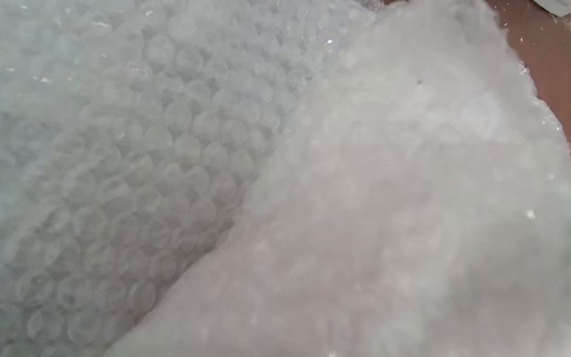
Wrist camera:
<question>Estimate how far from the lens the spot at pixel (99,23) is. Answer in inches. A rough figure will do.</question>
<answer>5</answer>
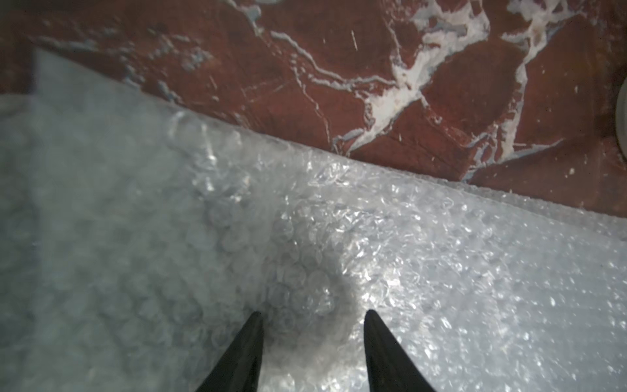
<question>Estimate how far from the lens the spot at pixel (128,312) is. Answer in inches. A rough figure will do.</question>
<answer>3</answer>
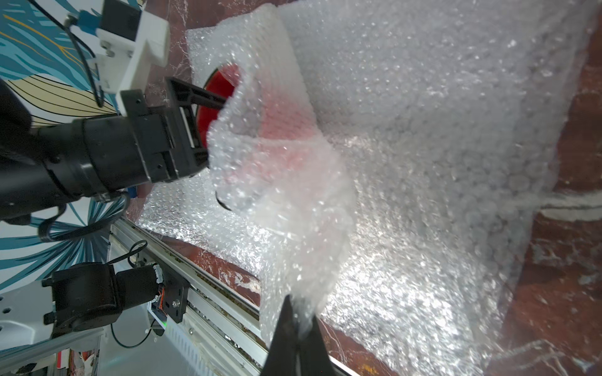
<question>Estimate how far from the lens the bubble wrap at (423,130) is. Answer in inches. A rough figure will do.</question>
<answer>7</answer>
